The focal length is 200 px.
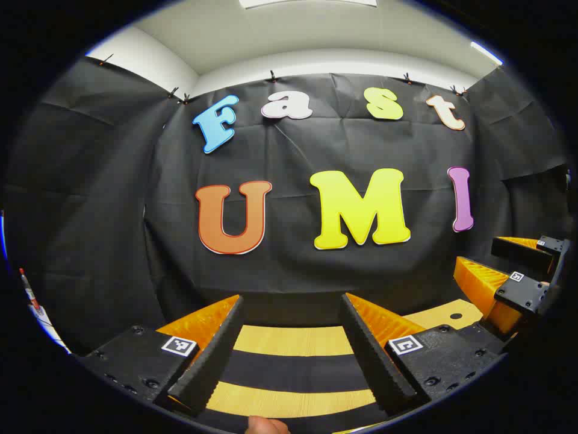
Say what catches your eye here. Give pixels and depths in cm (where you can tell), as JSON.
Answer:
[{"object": "bench", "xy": [291, 340], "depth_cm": 41.4}, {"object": "black cloth wall", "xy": [92, 199]}]

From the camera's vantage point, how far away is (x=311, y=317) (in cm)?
51.0

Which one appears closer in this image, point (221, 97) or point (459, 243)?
point (459, 243)

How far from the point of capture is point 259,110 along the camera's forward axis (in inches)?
24.24

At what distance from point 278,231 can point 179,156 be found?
49.7cm

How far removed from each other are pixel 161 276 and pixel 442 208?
3.390ft

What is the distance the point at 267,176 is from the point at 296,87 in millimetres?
471

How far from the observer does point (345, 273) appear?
0.51 m

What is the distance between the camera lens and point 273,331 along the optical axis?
472mm

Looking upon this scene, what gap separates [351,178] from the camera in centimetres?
54.0

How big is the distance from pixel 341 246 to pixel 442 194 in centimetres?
40.8

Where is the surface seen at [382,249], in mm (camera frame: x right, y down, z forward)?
(270, 107, 503)

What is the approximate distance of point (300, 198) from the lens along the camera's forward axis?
561mm

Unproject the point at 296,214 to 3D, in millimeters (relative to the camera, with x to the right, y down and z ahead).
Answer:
(22, -9, 554)

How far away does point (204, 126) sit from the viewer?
0.62m

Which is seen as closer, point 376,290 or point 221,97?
point 376,290

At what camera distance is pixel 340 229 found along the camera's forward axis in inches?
20.56
